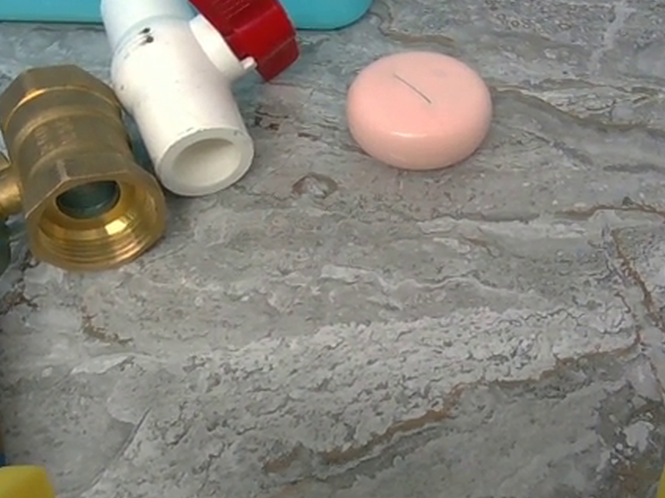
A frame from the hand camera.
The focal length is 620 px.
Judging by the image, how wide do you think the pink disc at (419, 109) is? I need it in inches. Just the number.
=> 1.9
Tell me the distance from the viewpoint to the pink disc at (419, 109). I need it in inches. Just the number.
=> 7.9
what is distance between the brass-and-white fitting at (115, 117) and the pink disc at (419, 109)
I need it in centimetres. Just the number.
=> 9.5
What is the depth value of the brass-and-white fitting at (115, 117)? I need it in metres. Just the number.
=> 0.187
